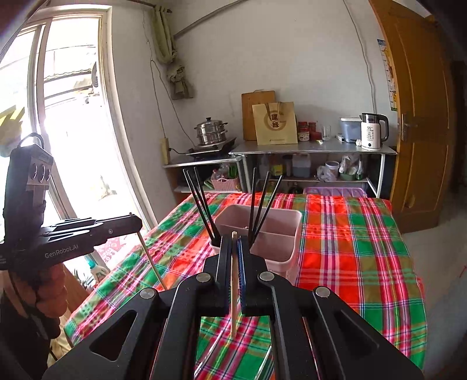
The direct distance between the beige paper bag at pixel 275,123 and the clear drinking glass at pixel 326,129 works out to 44.3 centimeters.
